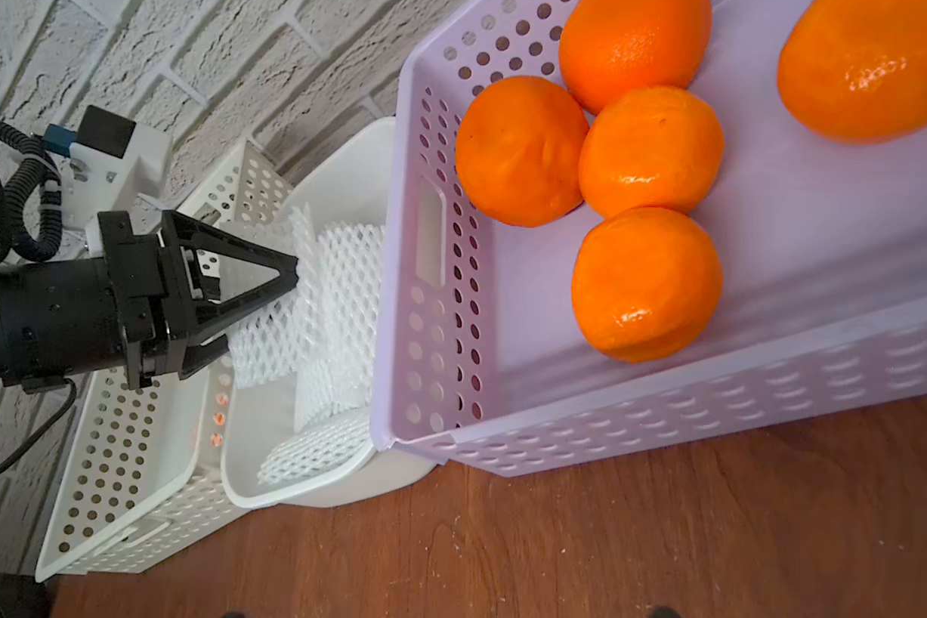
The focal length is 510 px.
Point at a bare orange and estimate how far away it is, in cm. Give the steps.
Pixel: (647, 285)
Opposite edges: (615, 216), (676, 351)
Span in pixels = sqrt((676 - 615)^2 + (351 - 216)^2) = 148 px
Physical span ≈ 5.9 cm
Depth = focal length * physical span / span in pixels = 510 * 5.9 / 148 = 20.3 cm
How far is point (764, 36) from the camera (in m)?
0.253
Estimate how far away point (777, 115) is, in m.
0.234
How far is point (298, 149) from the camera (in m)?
0.561
